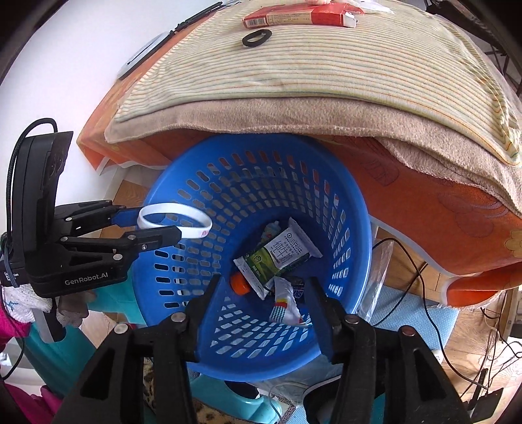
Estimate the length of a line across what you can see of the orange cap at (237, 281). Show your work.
Physical size ≈ 4.7 cm
Edges: (232, 274), (246, 294)
Size in pixels = sqrt((246 - 232)^2 + (294 - 274)^2) = 24 px
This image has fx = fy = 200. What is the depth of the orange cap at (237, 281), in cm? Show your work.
Distance = focal length * physical size / size in pixels = 200 * 4.7 / 24 = 39.2 cm
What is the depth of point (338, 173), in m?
0.152
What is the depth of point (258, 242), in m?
0.408
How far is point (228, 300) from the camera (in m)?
0.335
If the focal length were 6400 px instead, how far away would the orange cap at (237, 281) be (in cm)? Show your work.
Distance = focal length * physical size / size in pixels = 6400 * 4.7 / 24 = 1253.3 cm
